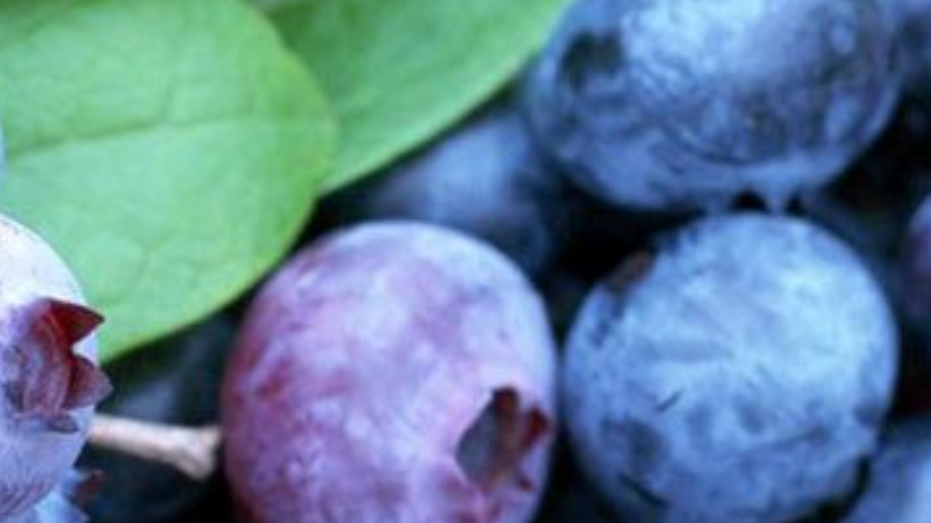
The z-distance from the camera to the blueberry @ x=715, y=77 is 18.7 centimeters.
